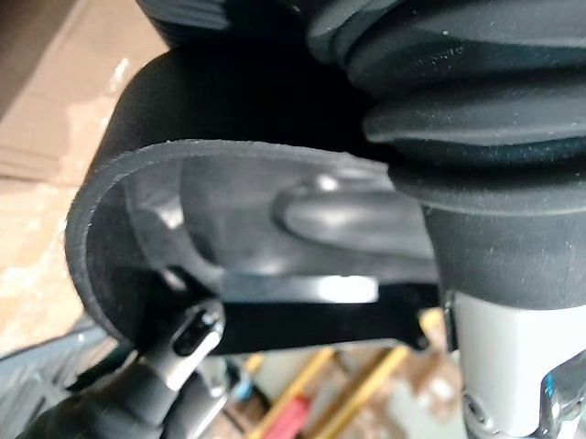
The spot at pixel (533, 390) is how far from the camera? Reply in plain English.
=> The photo places the spot at pixel (533, 390) at a depth of 6.9 cm.
Is the spot at pixel (423, 46) in excess of 4 cm from the lens? Reply YES or NO.
=> YES
How far would I have to move to get from the spot at pixel (539, 117) to the spot at pixel (533, 390) in a straight line? Reply in plain English.
=> The distance separating the spot at pixel (539, 117) and the spot at pixel (533, 390) is roughly 6.5 cm.
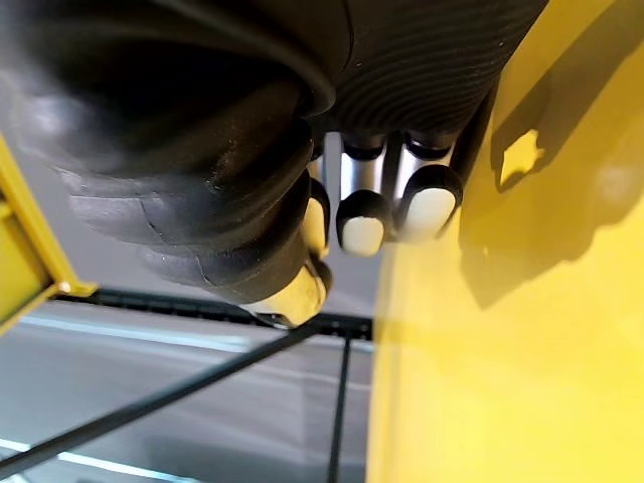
The spot at pixel (354, 50) is how far from the camera? Reply in plain English.
=> The photo places the spot at pixel (354, 50) at a depth of 6.5 cm.
Is the spot at pixel (449, 207) in excess of 20 cm from the lens? Reply YES or NO.
=> NO
How far would I have to move to get from the spot at pixel (586, 301) to the spot at pixel (449, 207) in a straight line? Reply in plain English.
=> The distance separating the spot at pixel (586, 301) and the spot at pixel (449, 207) is roughly 5.2 cm.
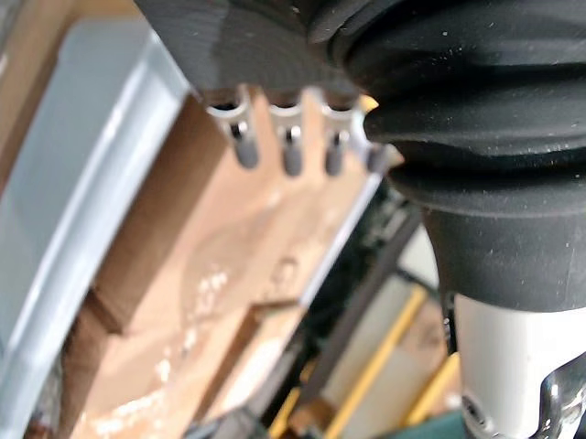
The spot at pixel (103, 332) is how far from the camera? Reply in plain English.
=> The photo places the spot at pixel (103, 332) at a depth of 21.9 cm.
Is the spot at pixel (44, 210) in excess of 8.3 cm from the lens? Reply YES or NO.
=> YES
How far would I have to move to get from the spot at pixel (103, 332) to the spot at pixel (44, 210) in a straight line? Reply in plain English.
=> The distance separating the spot at pixel (103, 332) and the spot at pixel (44, 210) is roughly 10.1 cm.
